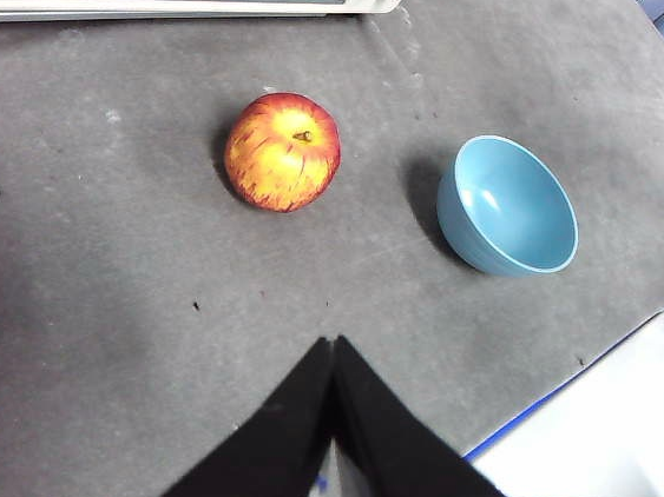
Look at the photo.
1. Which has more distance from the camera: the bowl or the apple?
the bowl
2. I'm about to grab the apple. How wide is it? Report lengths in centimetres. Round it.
around 7 centimetres
